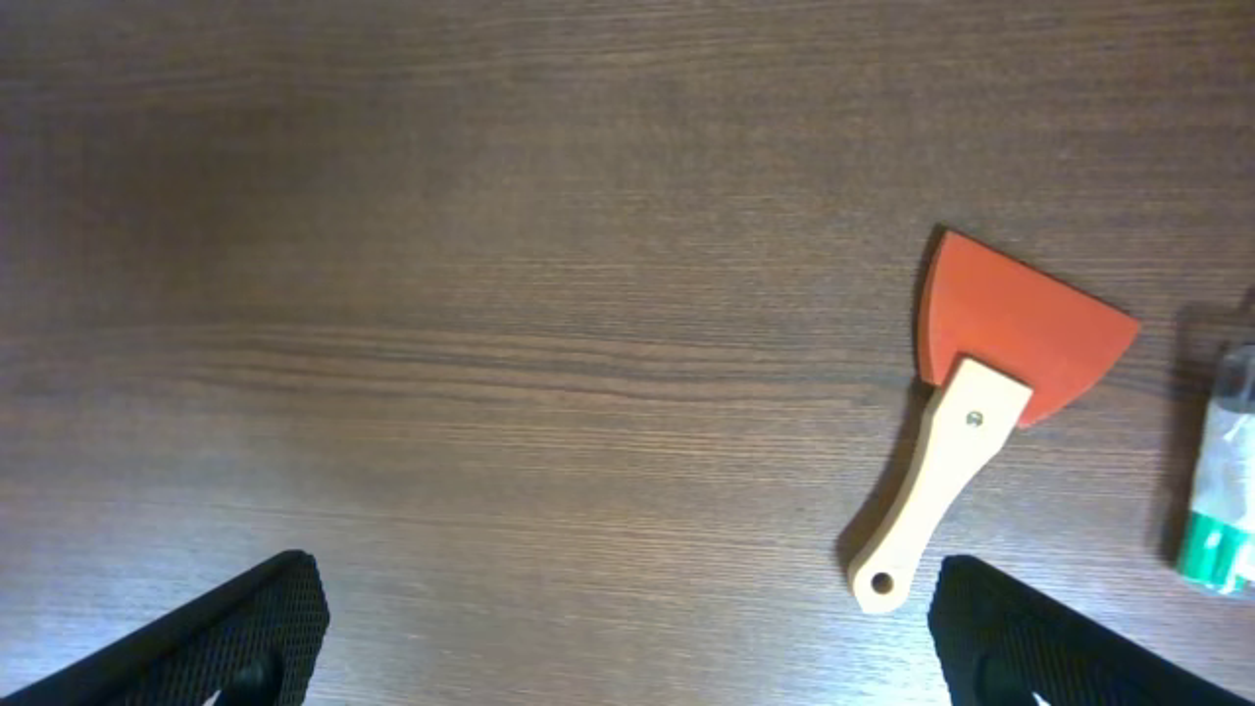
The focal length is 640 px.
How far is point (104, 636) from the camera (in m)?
0.37
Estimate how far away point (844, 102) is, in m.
0.32
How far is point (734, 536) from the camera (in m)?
0.33
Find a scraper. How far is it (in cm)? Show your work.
Pixel: (1022, 340)
Endpoints: (882, 610), (1044, 274)
Apparent span = √((1044 - 882)² + (610 - 274)²) = 373 px
Real span ≈ 17.8 cm
Depth = focal length · real span / apparent span = 640 · 17.8 / 373 = 30.5 cm
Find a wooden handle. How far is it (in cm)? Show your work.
Pixel: (973, 410)
Endpoints: (859, 603), (997, 373)
Apparent span = √((997 - 859)² + (603 - 373)²) = 268 px
Real span ≈ 12.7 cm
Depth = focal length · real span / apparent span = 640 · 12.7 / 268 = 30.3 cm
